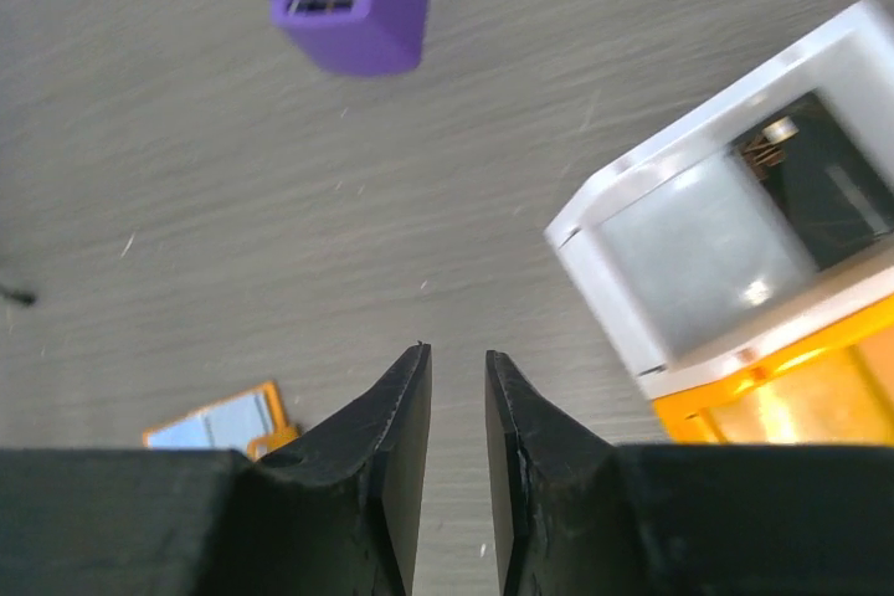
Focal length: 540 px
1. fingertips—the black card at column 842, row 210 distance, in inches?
10.3 inches
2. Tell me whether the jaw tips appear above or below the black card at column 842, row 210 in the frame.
below
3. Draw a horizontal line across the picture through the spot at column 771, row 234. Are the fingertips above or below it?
below
